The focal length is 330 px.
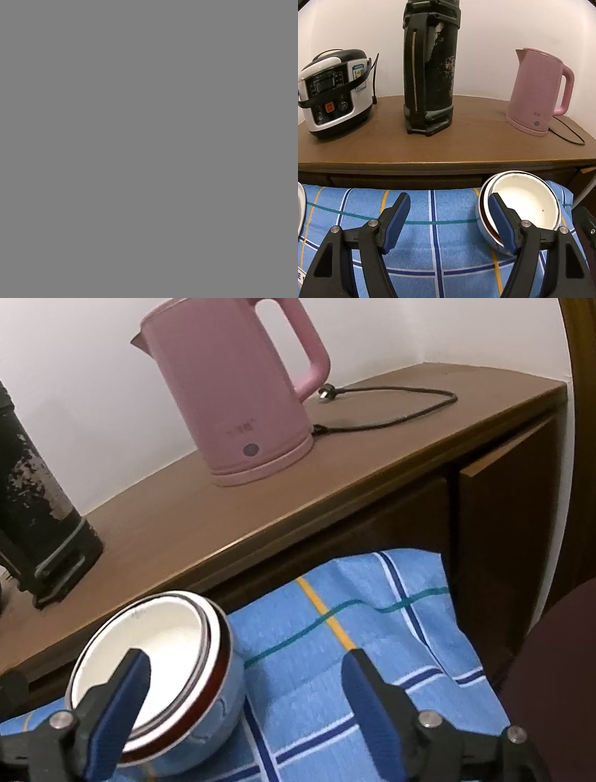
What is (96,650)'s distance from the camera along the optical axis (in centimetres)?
18.6

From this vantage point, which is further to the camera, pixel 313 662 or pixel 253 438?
pixel 253 438

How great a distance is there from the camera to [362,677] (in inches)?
3.88

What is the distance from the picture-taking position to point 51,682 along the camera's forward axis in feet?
0.81

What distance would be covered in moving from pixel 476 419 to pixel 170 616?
0.38m

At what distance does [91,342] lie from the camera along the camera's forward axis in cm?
43.3

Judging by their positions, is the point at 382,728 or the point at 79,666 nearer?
the point at 382,728

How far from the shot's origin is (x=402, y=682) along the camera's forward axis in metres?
0.17

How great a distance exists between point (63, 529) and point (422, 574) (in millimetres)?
377

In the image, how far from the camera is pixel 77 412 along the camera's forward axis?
1.561ft

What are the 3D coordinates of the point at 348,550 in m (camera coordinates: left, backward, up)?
(-0.050, -0.318, -0.010)

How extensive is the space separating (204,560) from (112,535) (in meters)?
0.21

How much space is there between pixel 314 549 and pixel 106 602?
202mm

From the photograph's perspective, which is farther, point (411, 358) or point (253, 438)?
point (411, 358)

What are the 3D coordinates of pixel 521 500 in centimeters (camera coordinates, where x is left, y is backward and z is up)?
(-32.9, -39.4, 6.4)

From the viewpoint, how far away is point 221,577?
27.4cm

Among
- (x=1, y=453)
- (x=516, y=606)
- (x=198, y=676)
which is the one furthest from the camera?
(x=516, y=606)

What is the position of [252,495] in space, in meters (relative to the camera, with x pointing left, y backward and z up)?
(0.046, -0.334, 0.046)

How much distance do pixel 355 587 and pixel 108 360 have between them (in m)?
0.57

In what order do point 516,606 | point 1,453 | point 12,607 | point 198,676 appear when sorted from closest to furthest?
point 198,676, point 1,453, point 12,607, point 516,606

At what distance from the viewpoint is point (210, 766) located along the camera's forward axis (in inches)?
6.33

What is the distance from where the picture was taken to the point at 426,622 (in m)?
0.24

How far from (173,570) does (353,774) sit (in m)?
0.21
